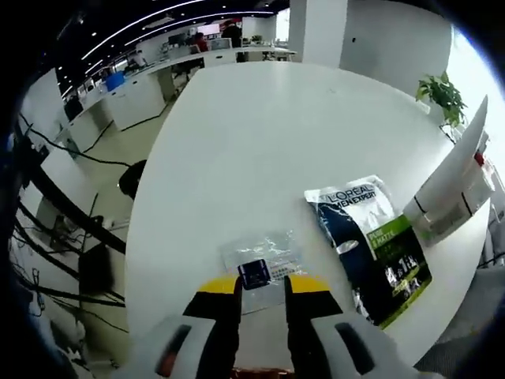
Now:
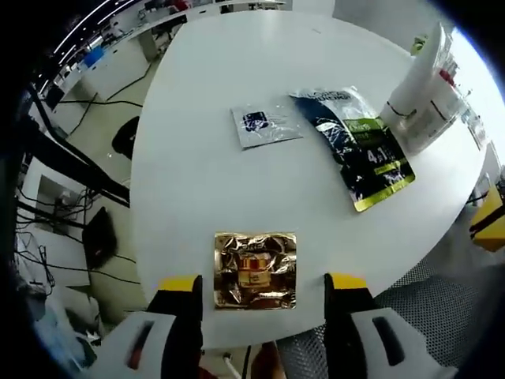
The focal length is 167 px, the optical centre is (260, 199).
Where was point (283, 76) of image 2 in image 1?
[300, 166]
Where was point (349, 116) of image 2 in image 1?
[374, 224]
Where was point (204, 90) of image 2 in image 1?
[205, 179]
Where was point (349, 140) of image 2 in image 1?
[370, 261]
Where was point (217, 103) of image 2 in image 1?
[219, 206]
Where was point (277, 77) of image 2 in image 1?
[292, 168]
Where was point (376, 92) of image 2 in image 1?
[398, 173]
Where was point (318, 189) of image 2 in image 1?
hidden
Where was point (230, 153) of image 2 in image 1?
hidden
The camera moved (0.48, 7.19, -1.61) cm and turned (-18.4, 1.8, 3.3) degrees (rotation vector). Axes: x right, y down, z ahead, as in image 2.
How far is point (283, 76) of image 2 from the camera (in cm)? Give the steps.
Match in image 1: (300, 166)
Lens distortion: too large to triangulate
Depth ≈ 18.5 cm
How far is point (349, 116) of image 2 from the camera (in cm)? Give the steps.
Match in image 1: (374, 224)
Lens distortion: too large to triangulate
Depth ≈ 16.0 cm
